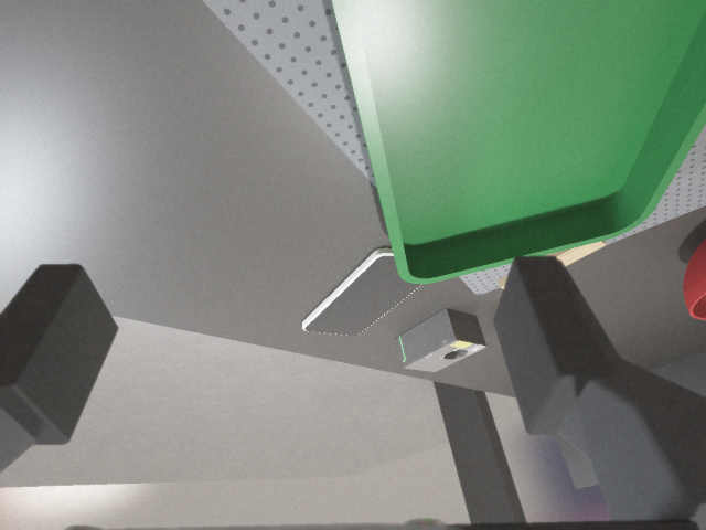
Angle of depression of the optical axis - 32 deg
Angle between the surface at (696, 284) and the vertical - 14 deg
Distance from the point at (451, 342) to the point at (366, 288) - 13.7 centimeters
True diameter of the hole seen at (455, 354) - 2.9 centimeters
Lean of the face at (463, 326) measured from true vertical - 0 deg
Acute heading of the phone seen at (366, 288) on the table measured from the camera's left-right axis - 58 deg
